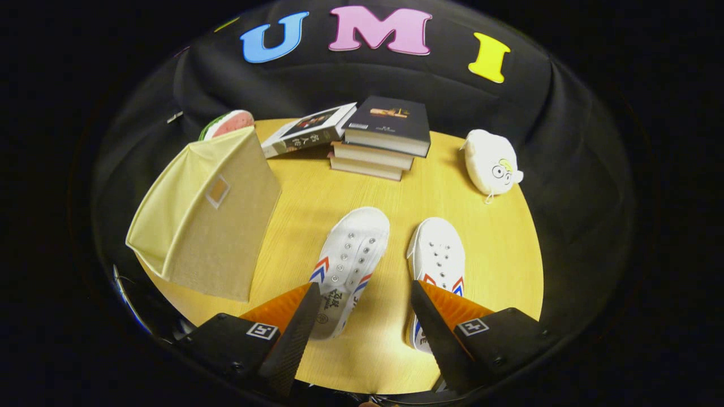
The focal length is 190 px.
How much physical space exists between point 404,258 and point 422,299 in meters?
0.180

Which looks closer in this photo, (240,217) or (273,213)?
(240,217)

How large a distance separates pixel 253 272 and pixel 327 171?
11.71 inches

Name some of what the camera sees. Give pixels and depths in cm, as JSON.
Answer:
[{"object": "yellow box", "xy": [207, 217], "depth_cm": 15.9}]

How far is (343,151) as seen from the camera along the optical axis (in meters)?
0.375

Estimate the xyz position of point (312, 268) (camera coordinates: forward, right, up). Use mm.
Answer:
(284, -90, -108)

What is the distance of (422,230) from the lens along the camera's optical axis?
27.7 centimetres

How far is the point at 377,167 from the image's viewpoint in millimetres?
392

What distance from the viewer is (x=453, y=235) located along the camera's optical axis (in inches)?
10.68

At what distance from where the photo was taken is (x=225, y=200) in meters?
0.198

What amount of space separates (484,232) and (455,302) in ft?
0.928

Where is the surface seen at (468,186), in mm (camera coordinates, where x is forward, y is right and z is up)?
(395, 243, 66)

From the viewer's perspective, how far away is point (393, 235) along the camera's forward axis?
1.051 ft

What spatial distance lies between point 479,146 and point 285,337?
485 millimetres

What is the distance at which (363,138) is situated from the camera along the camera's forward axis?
0.340 m

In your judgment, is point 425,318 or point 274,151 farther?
point 274,151

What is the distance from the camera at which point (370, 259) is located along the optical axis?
252 mm

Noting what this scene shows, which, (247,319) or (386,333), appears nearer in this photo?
(247,319)
